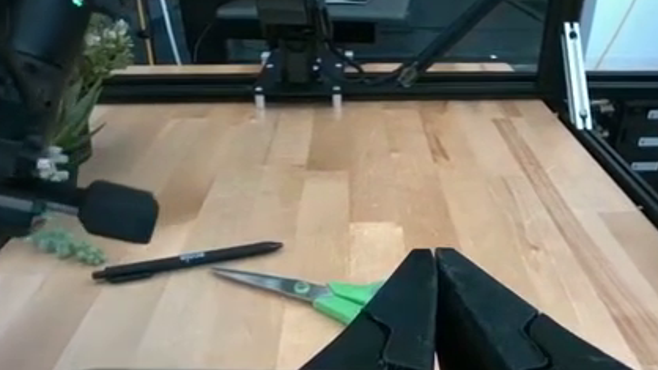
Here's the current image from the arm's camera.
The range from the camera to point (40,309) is 38.7 cm.
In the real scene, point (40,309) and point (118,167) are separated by 21.9 cm, point to point.
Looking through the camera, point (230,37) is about 101.2 cm away.
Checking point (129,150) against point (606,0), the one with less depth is point (129,150).
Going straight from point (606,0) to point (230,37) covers 234.2 cm.
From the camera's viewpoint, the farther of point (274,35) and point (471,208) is point (274,35).
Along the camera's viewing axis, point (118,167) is 57.7 cm out.
